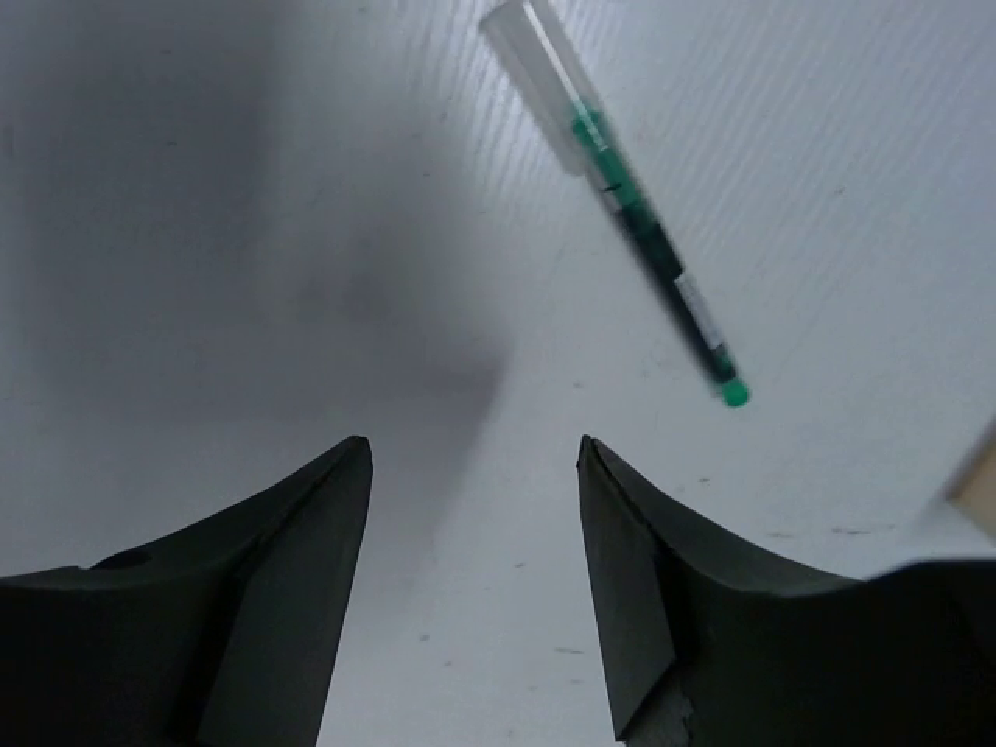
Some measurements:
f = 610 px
I need the distance from the fingertips to the green pen near (523, 30).
10cm.

